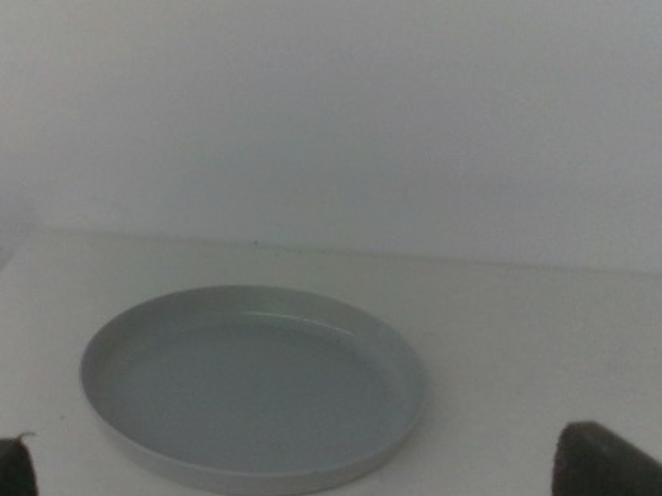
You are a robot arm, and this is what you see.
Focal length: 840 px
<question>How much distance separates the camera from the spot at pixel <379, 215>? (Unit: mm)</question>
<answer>634 mm from the camera.</answer>
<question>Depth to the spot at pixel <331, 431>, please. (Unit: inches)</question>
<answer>Estimated at 16.9 in.</answer>
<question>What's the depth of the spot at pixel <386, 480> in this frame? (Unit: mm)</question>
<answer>403 mm, roughly.</answer>
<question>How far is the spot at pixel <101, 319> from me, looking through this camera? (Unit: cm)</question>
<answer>That's 51.7 cm.</answer>
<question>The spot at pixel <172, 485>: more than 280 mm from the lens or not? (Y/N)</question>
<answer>Y</answer>
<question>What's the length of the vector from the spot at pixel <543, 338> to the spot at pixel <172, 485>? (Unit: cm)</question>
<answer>Close to 26.9 cm.</answer>
